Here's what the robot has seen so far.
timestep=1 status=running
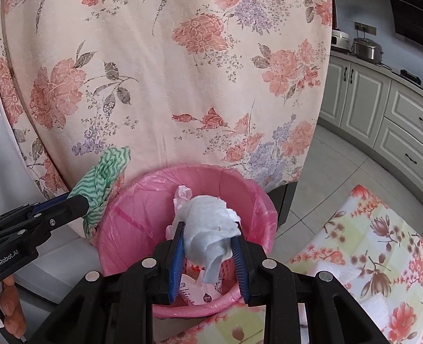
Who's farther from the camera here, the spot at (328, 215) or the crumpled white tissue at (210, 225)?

the spot at (328, 215)

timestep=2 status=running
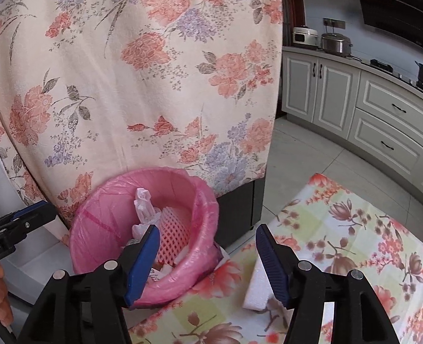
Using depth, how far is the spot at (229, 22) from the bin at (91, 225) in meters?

0.505 meters

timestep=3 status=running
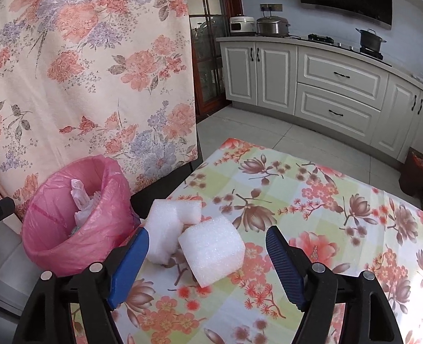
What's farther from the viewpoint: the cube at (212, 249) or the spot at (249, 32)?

the spot at (249, 32)

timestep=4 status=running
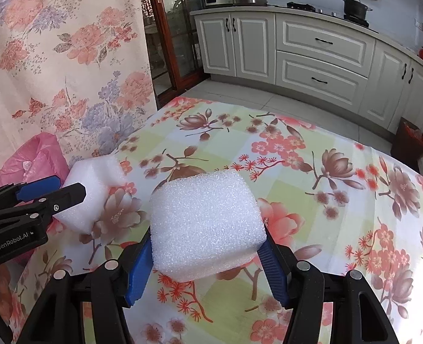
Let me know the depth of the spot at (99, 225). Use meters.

0.195 meters

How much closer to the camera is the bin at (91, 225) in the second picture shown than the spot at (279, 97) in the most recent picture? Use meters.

1.187 meters

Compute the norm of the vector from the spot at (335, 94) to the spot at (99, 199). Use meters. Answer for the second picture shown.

1.691 meters

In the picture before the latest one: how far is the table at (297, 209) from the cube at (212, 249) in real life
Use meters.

0.167 meters

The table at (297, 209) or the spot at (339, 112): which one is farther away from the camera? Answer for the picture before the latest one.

the spot at (339, 112)

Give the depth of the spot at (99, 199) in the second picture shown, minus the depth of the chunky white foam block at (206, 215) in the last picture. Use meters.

0.208 meters

